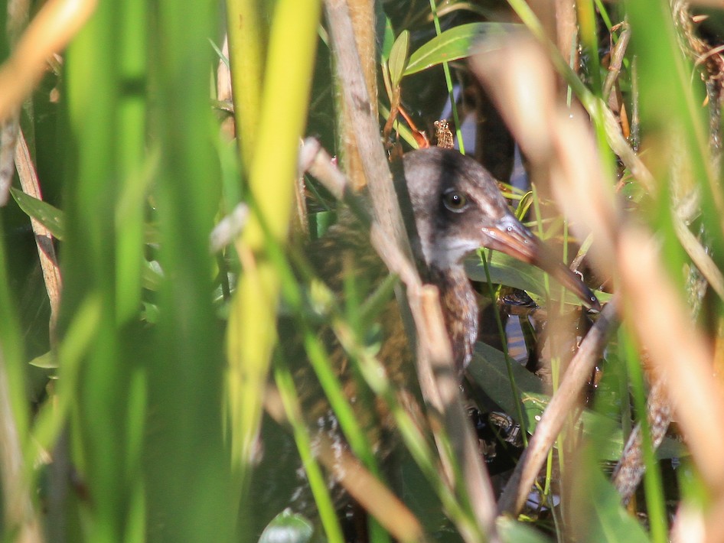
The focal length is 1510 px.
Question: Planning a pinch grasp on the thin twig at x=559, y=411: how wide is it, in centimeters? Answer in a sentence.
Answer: I'd say 0.6 cm.

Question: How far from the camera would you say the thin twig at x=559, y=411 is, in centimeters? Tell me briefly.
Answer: About 47.1 cm from the camera.

